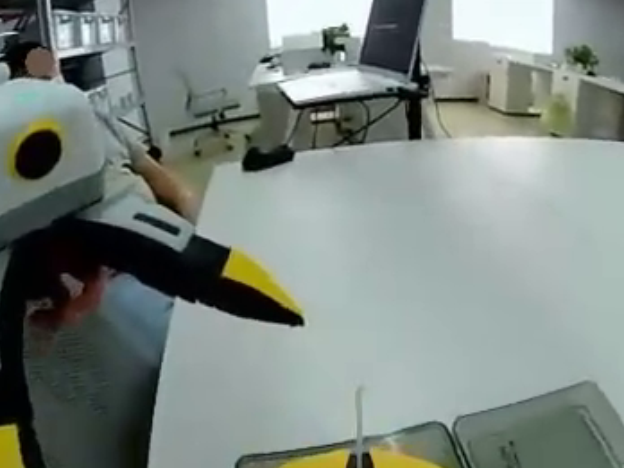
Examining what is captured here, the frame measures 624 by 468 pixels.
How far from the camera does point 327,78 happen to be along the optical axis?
3.158ft

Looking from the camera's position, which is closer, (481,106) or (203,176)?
(203,176)

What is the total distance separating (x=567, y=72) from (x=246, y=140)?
3.425 meters

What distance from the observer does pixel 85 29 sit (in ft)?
6.867

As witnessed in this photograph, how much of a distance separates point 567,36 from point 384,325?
579.7 centimetres

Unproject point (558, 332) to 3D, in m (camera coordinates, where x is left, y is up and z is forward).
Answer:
(-0.217, -0.082, 0.273)

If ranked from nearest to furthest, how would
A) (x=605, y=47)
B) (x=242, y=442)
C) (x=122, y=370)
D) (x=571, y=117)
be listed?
(x=242, y=442) < (x=122, y=370) < (x=571, y=117) < (x=605, y=47)

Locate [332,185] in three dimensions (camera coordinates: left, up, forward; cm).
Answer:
(-3.2, 7.6, 58.6)

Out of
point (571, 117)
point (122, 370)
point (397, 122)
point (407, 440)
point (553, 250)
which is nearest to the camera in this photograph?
point (407, 440)

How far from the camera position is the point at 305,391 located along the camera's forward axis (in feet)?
0.856

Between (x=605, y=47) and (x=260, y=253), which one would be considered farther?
(x=605, y=47)

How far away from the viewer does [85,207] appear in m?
0.166

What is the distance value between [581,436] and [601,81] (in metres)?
4.140

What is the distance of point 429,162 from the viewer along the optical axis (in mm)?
648

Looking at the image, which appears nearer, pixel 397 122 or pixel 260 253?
pixel 260 253

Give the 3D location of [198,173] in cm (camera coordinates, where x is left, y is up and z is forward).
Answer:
(99.8, 54.8, 319.1)

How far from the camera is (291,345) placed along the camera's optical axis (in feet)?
0.995

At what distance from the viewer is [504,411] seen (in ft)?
0.604

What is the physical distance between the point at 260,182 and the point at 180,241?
456mm

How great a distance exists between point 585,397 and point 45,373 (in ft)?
1.218

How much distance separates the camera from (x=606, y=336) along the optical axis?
25.7 centimetres

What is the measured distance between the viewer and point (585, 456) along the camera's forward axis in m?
0.153

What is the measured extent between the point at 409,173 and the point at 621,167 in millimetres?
519
